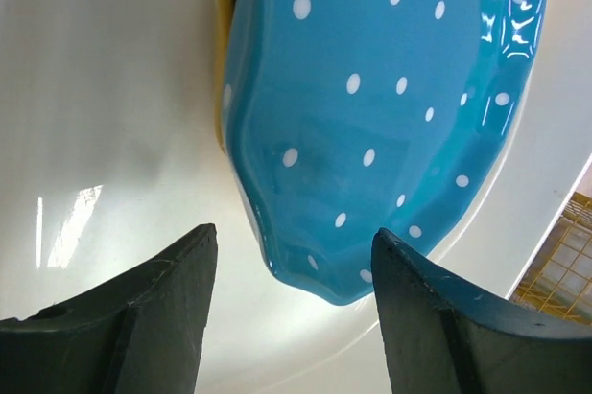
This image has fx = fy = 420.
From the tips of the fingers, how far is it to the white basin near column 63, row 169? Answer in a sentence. The gap between the jaw tips and the white basin near column 63, row 169 is about 3.2 inches.
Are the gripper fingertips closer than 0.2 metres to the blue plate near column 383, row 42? yes
